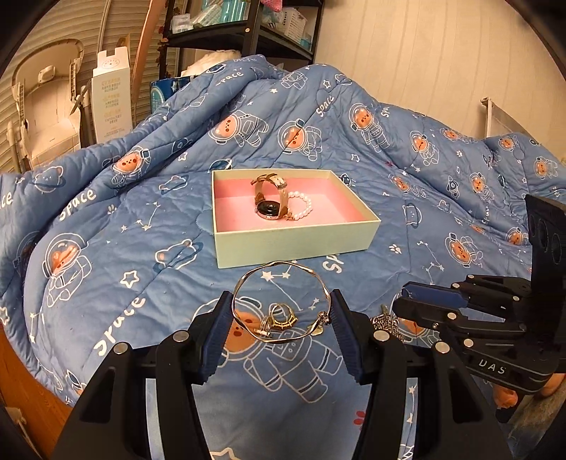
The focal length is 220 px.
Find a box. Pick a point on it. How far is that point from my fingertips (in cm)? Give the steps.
Where the fingertips would meet: pixel (282, 294), depth ≈ 13.1 cm
Box: pixel (340, 224), depth ≈ 23.3 cm
Forward = object depth − fingertip depth = 23.3 − 13.1 = 10.2 cm
Right of the fingertips ≈ 6.4 cm
Down from the fingertips ≈ -5.0 cm
Straight-line distance = √(forward² + right² + down²) = √(10.2² + 6.4² + (-5.0)²) = 13.0 cm
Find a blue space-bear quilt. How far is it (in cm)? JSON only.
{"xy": [107, 251], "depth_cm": 19.7}
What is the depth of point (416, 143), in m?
0.47
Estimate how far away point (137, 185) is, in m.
0.32
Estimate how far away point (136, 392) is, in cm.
4.8
